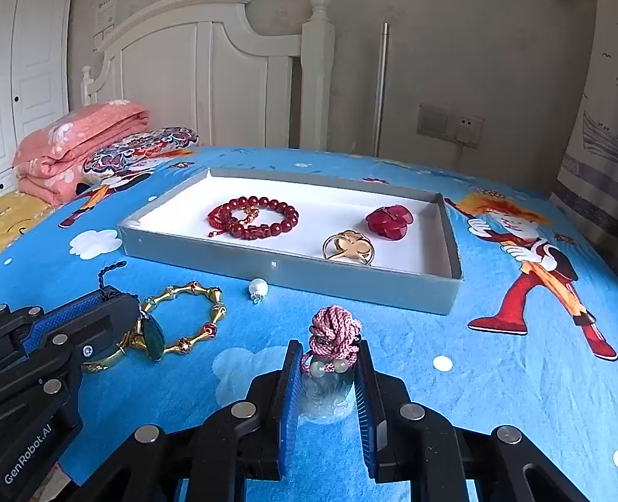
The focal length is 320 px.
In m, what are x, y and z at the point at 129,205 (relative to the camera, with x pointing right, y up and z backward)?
(-0.244, 0.065, -0.378)

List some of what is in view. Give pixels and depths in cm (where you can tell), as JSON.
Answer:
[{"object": "pale jade pendant", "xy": [327, 389], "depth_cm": 11.1}, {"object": "patterned pillow", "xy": [137, 149], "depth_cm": 73.5}, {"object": "pink knot", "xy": [334, 328], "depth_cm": 10.3}, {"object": "white headboard", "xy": [204, 69], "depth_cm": 95.4}, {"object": "green pendant", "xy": [154, 341], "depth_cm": 16.0}, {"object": "gold bamboo bracelet", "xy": [204, 315]}]

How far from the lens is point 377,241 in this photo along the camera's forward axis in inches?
11.48

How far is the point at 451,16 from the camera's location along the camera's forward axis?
595 millimetres

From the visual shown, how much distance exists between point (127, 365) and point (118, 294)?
59 mm

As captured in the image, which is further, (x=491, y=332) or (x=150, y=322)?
(x=491, y=332)

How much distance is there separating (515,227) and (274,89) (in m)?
0.802

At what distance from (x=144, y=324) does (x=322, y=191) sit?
259 millimetres

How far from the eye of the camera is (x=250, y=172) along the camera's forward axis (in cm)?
38.0

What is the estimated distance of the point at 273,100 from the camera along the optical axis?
35.51 inches

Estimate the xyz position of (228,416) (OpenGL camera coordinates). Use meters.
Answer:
(-0.021, -0.041, -0.070)

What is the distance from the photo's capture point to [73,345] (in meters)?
0.095

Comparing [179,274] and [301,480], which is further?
[179,274]

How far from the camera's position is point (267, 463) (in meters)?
0.058

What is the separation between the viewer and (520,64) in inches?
22.45

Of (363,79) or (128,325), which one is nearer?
(128,325)

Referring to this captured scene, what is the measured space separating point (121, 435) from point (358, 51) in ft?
3.107

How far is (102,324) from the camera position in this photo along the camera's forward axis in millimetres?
115
